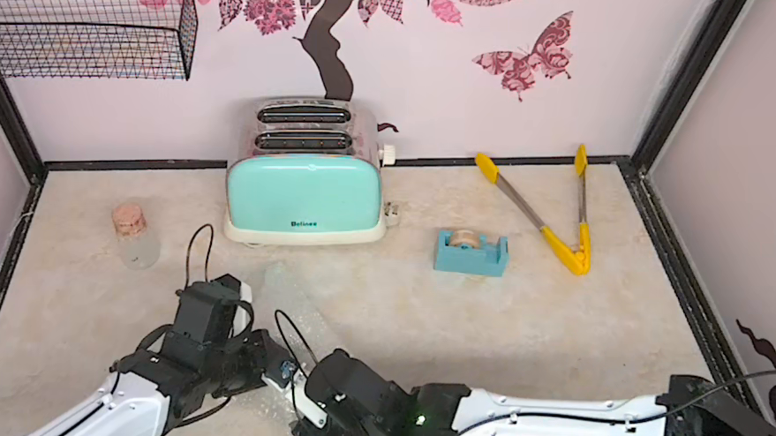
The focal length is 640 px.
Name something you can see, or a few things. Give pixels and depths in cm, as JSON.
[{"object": "small pink lidded jar", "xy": [139, 249], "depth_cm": 106.8}, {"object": "mint green toaster", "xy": [312, 173], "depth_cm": 99.1}, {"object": "yellow metal kitchen tongs", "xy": [579, 259], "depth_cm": 106.2}]
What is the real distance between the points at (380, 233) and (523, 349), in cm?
29.6
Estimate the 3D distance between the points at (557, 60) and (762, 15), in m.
0.30
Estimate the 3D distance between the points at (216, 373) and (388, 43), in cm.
64.4
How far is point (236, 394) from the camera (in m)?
0.80
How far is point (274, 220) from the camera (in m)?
1.06
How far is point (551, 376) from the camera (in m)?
0.97
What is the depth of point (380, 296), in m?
1.04
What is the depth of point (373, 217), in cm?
106.9
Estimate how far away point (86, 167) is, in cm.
127.1
